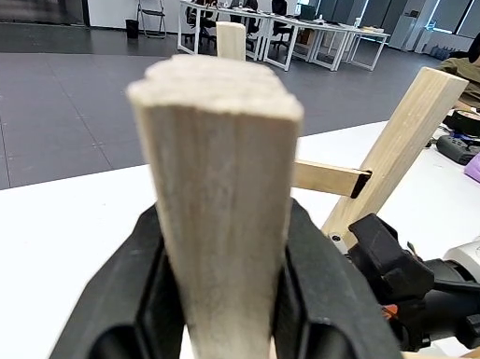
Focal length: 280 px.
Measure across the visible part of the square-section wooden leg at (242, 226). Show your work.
Real size ~ 7.3 cm
Edges: (204, 55), (269, 342)
Apparent size = sqrt((269 - 204)**2 + (342 - 55)**2) = 294 px
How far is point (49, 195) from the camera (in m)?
0.38
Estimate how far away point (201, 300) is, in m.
0.07
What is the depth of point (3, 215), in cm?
33.4
